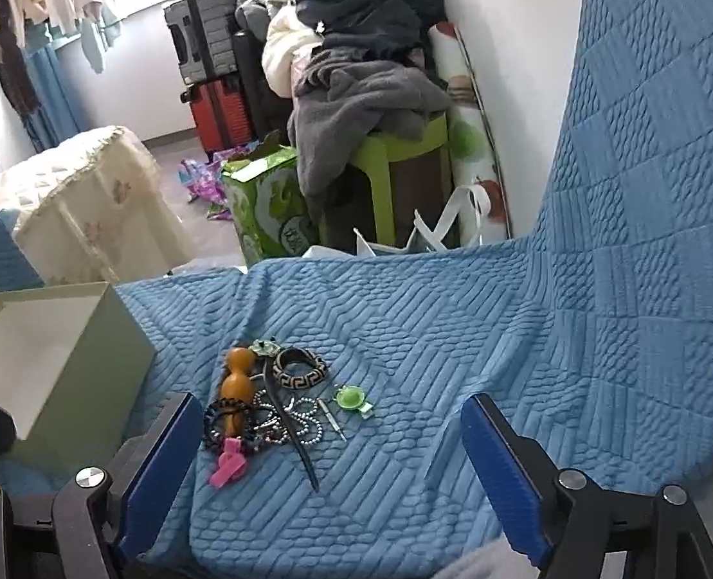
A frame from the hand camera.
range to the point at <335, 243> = 102.2 cm
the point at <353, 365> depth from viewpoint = 37.4 cm
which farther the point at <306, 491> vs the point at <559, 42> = the point at <559, 42>
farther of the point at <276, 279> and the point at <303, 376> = the point at <276, 279>
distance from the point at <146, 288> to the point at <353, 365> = 32.2 cm
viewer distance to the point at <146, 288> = 49.5 cm
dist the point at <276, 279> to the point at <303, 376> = 16.2 cm
